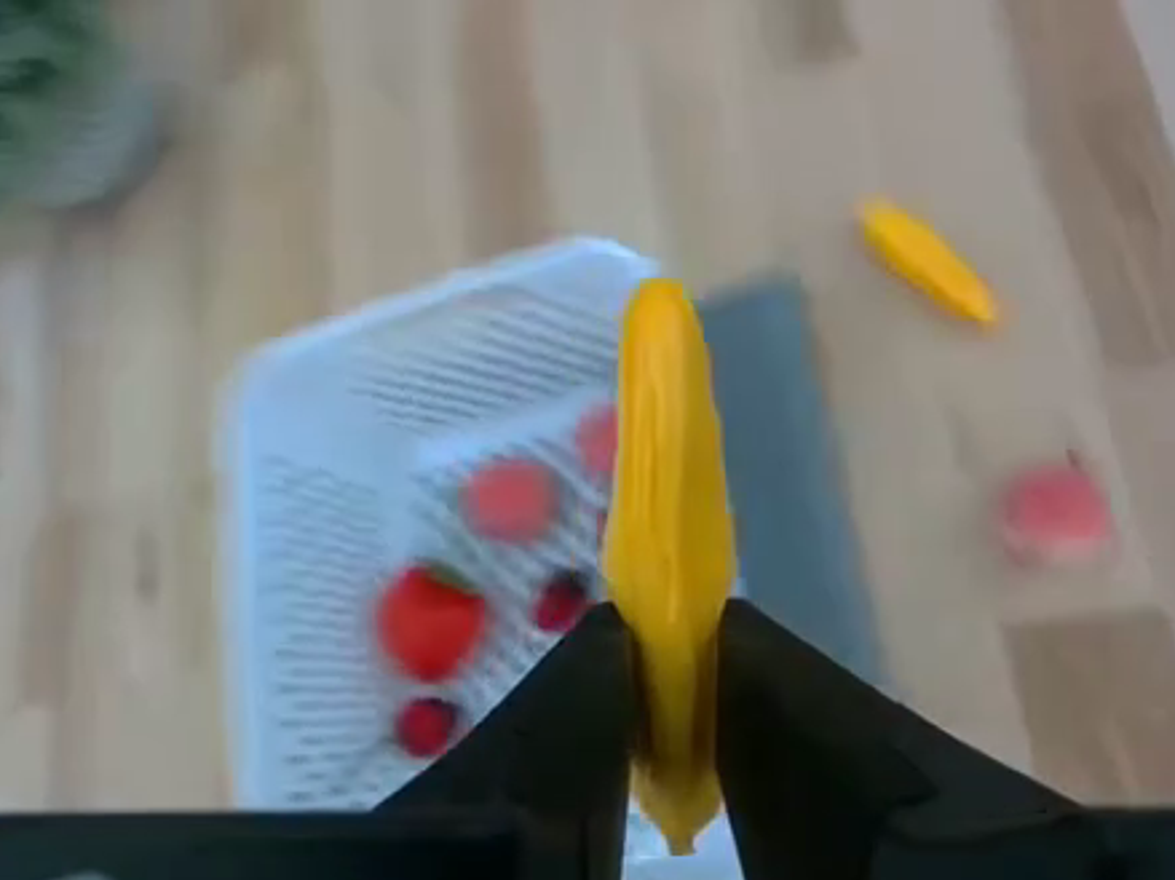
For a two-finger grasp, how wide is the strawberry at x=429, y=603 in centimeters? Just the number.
3.8
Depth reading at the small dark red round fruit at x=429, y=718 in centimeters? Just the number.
30.4
